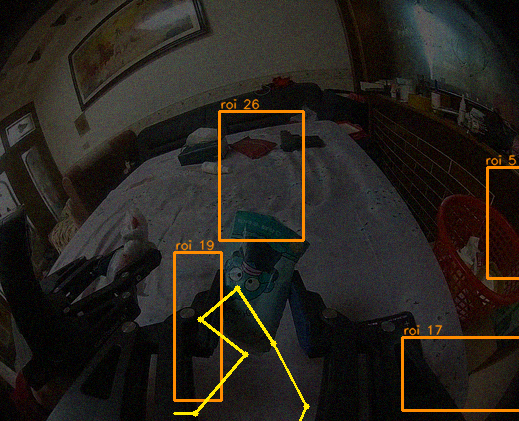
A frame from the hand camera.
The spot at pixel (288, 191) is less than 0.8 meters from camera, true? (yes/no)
Yes.
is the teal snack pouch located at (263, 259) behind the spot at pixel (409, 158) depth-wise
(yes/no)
No.
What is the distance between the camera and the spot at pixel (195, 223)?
0.354 meters.
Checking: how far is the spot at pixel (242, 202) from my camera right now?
0.368 meters.
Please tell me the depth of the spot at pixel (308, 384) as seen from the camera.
0.131 meters.
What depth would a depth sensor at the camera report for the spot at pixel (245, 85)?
1.458 meters.
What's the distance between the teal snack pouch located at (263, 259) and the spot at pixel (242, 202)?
0.263 meters.
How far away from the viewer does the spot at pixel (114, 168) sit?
1.520 meters.
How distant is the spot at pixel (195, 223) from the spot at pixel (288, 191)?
0.180 meters.
